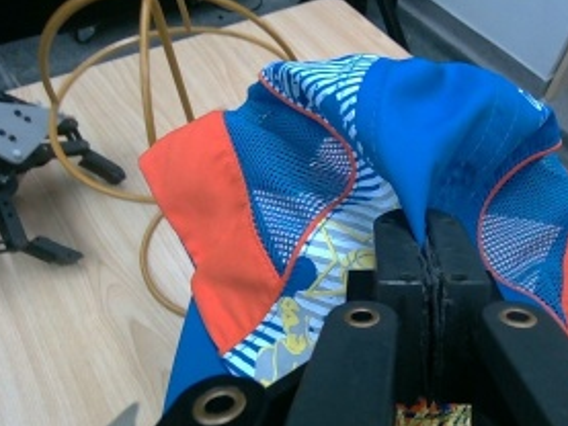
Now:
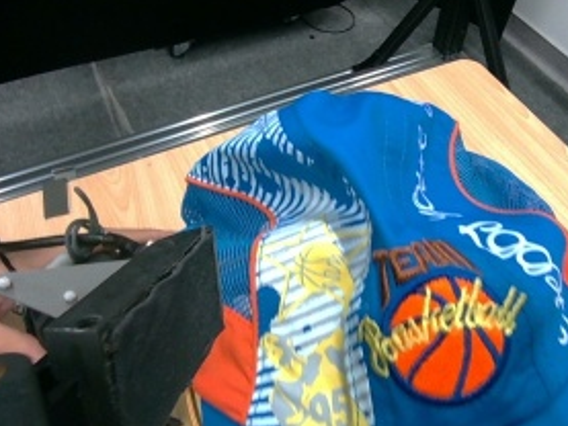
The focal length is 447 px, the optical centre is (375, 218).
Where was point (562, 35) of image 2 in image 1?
[453, 1]
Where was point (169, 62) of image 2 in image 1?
[75, 48]
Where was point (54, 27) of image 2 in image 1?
out of view
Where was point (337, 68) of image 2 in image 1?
hidden
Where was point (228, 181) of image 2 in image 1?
moved
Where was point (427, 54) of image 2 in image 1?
hidden
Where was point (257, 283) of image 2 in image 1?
moved
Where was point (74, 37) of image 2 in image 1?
out of view
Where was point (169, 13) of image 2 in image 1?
out of view
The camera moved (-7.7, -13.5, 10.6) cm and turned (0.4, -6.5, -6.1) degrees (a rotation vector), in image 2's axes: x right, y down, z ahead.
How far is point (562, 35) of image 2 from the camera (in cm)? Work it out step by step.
In image 1: (453, 1)
Lens distortion: small
With the camera's turn undone = (453, 1) rotated by (-0.4, 6.5, 6.1) degrees = (529, 11)
Shift in x = 529 - 562 = -33 px
Pixels from centre = 529 - 375 = 154 px
Depth = (focal length * move right - pixels from centre * move ahead) / shift = (447 * (-7.7) - 154 * 10.6) / (-33) = (-3441.9 - 1632.4) / (-33) = -5074.3 / (-33) = 153.8 cm
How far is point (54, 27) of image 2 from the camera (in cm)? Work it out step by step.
In image 1: out of view, so can't triangulate
Depth ~ 122.7 cm
